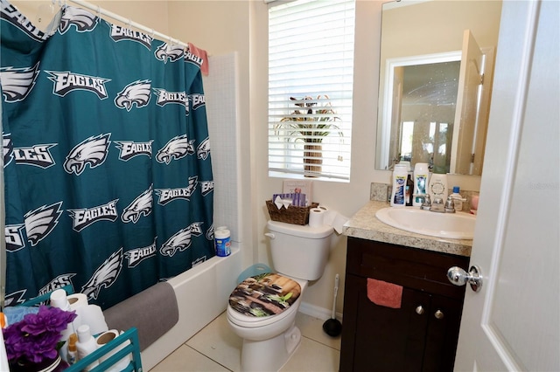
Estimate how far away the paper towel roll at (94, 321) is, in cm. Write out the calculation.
Edges: (87, 304), (97, 334)
Actual span ≈ 11.3 cm
Apparent span = √((97 - 87)² + (334 - 304)²) = 32 px
Focal length ≈ 290 px
Distance = focal length × actual span / apparent span = 290 × 11.3 / 32 = 102.4 cm
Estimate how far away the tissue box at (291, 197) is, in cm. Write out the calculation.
Edges: (272, 199), (307, 199)
Actual span ≈ 22.3 cm
Apparent span = 307 - 272 = 35 px
Distance = focal length × actual span / apparent span = 290 × 22.3 / 35 = 184.8 cm
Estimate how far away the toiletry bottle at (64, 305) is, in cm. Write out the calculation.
Edges: (54, 291), (69, 362)
Actual span ≈ 22.9 cm
Apparent span = √((69 - 54)² + (362 - 291)²) = 73 px
Distance = focal length × actual span / apparent span = 290 × 22.9 / 73 = 91.0 cm
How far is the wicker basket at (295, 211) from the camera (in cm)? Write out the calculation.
Edges: (265, 202), (318, 205)
Actual span ≈ 31.8 cm
Apparent span = √((318 - 265)² + (205 - 202)²) = 53 px
Distance = focal length × actual span / apparent span = 290 × 31.8 / 53 = 174.0 cm
